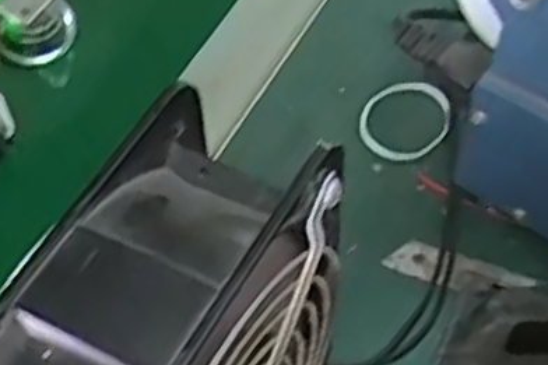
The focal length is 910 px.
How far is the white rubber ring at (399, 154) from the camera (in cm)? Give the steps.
Opposite edges: (357, 124), (451, 123)
Actual span: about 4.4 cm
Span in the image = sqrt((451 - 357)^2 + (124 - 123)^2) = 94 px
Distance from the camera = focal length * actual span / span in the image = 910 * 4.4 / 94 = 42.6 cm
